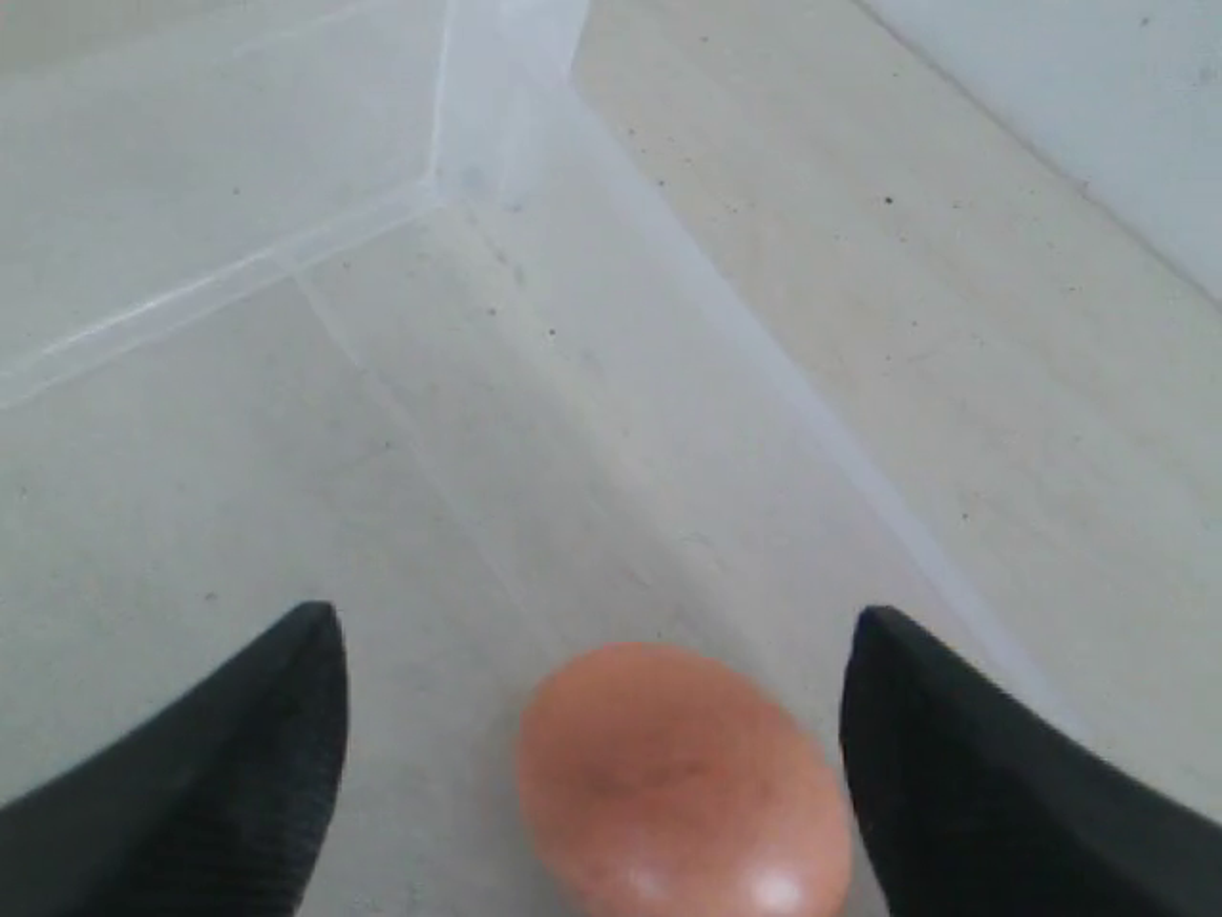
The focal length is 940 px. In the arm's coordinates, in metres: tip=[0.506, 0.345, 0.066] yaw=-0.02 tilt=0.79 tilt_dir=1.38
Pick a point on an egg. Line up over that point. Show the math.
Egg: at (682, 780)
Spot straight below the gripper: (571, 697)
Error right in the picture ≈ 0.015 m
Error up in the picture ≈ -0.012 m
Picture right, in the arm's axes = (cos(yaw), sin(yaw)) = (cos(-0.02), sin(-0.02)) = (1.000, -0.020)
Picture up, in the arm's axes = (-sin(yaw), cos(yaw)) = (0.020, 1.000)
Move = error right · picture right + error up · picture up = 0.015 · (1.000, -0.020) + (-0.012) · (0.020, 1.000) = (0.015, -0.012) m
Goal = tip + move = (0.506, 0.345) + (0.015, -0.012) = (0.521, 0.333) m
Length of the move = √(0.015² + (-0.012)²) = 0.019 m
Lined up already (within 0.02 m)? 0.019 < 0.02, so yes
